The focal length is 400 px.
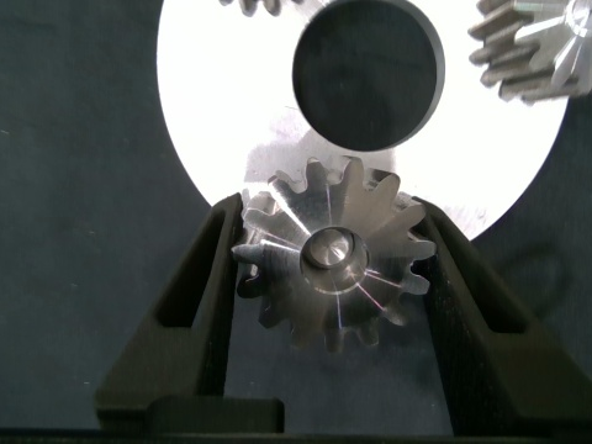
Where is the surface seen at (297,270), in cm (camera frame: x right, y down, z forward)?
(0.0, 1.2, 9.7)

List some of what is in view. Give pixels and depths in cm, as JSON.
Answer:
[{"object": "larger gear", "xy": [334, 267], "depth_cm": 10.3}, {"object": "round silver disc", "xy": [205, 111], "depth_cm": 13.3}]

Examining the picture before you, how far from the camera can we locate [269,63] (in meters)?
0.132

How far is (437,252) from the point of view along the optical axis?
3.85 inches

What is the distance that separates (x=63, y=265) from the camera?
0.147 metres

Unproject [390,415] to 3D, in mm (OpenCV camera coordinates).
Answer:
(40, 81, 168)

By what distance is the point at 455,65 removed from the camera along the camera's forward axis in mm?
134

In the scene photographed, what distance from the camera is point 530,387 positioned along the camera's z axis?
0.068 m

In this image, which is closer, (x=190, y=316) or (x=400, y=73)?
(x=190, y=316)

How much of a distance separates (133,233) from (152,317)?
0.077 meters

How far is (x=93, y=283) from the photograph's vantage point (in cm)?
14.9

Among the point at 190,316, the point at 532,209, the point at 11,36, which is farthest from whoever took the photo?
the point at 532,209

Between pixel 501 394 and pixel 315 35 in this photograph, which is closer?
pixel 501 394

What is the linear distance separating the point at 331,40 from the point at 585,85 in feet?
0.253

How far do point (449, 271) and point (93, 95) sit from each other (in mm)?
126

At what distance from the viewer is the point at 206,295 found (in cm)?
8.2

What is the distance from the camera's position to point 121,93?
136 millimetres
